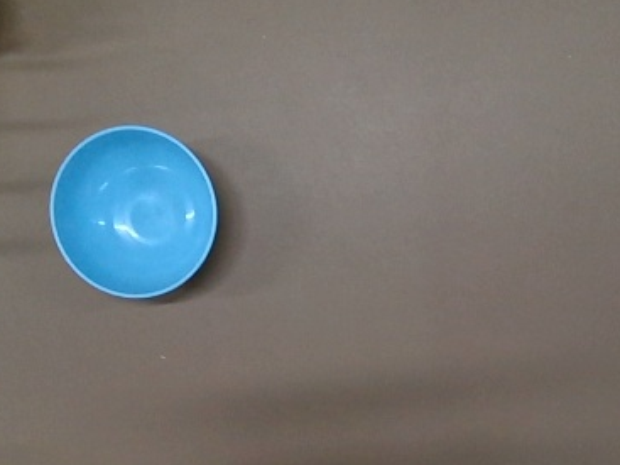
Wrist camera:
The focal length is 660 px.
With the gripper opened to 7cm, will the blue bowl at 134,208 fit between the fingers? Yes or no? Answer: No
